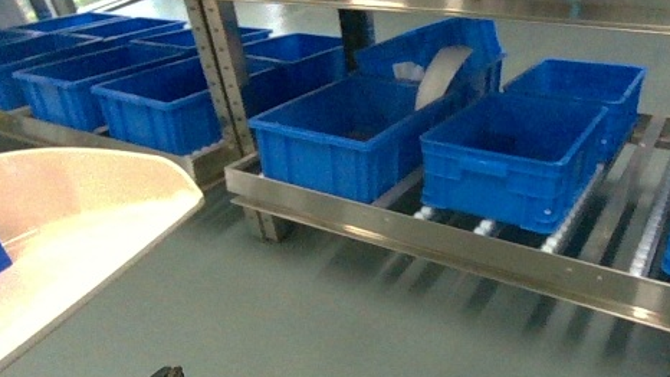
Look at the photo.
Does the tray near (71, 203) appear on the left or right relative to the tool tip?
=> left
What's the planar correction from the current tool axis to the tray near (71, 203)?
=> 217 millimetres to the left / 107 millimetres down
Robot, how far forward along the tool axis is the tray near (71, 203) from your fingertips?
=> 273 millimetres
